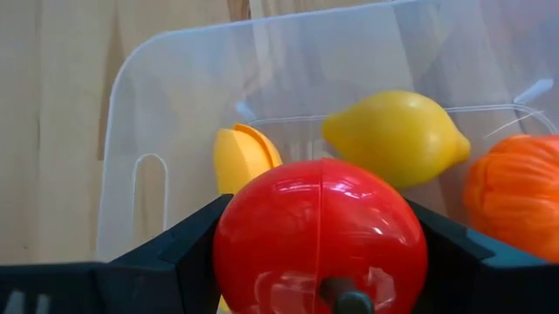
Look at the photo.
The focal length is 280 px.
[request] Can you tell how far the yellow banana at (245, 157) is from the camera? Tell me briefly.
[reply] Somewhere near 13.2 centimeters.
[request] Check: pixel (493, 134) nearer than 6 centimeters to camera? Reply YES or NO.
[reply] NO
[request] Am I right that the lemon at (397, 134) is closer to the camera than pixel (359, 39), or not? Reply YES or NO.
[reply] YES
[request] What's nearer the camera in this picture, pixel (132, 92) or pixel (424, 208)? Tell me briefly.
[reply] pixel (424, 208)
[request] please estimate depth for pixel (225, 265)
Tell me briefly.
[reply] That's 7.2 centimeters.
